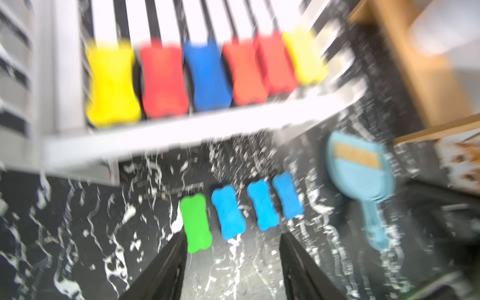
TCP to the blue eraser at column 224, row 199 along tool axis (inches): 5.4
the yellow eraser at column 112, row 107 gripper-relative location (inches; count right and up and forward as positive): [-3.8, +2.1, +2.7]
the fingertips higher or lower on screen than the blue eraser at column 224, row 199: lower
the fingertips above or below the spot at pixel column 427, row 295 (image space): above
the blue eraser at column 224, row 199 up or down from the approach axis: down
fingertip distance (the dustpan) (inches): 14.2
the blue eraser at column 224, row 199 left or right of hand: left
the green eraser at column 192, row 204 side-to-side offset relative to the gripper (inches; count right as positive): -2.5
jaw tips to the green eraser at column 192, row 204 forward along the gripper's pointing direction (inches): 4.9
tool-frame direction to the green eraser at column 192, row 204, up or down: down
